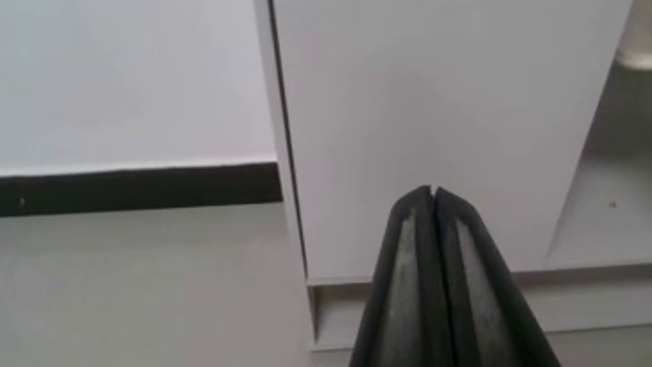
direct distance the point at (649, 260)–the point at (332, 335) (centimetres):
35.9
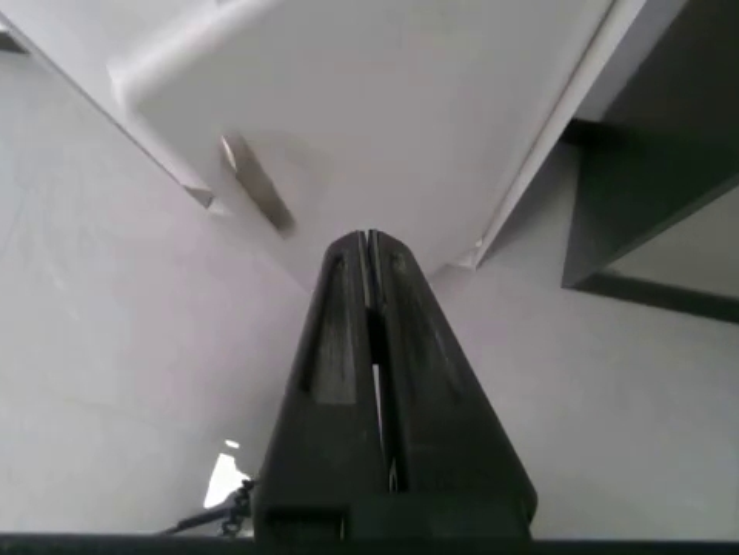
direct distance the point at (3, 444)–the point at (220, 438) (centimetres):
47.2
